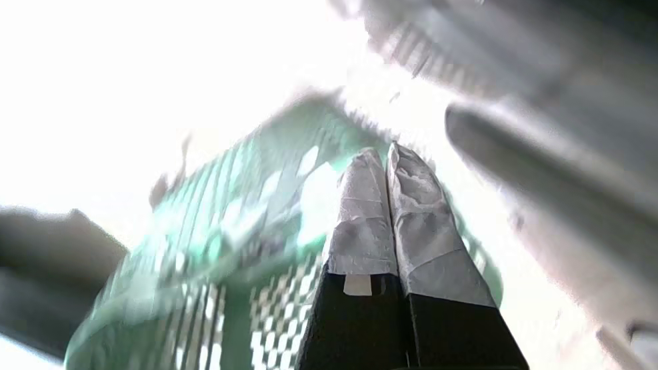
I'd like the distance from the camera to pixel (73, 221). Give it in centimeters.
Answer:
62.9 cm
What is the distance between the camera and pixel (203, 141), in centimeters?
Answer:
60.5 cm
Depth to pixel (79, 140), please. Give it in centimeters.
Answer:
58.7 cm
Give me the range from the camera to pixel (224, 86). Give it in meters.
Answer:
0.579 m
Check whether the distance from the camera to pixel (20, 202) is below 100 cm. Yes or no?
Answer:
Yes
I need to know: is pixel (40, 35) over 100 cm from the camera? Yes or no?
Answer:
No
